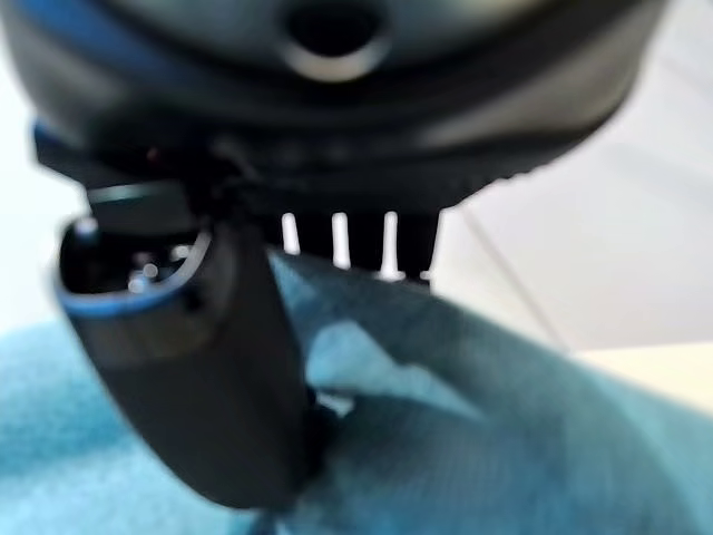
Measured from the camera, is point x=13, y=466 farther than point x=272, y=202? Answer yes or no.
yes
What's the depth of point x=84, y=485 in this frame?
The camera is 87 mm from point x=84, y=485.
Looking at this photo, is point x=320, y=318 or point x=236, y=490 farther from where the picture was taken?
I'd go with point x=320, y=318.
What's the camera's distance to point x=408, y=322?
About 107 mm.
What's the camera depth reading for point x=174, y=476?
I'd say 67 mm.
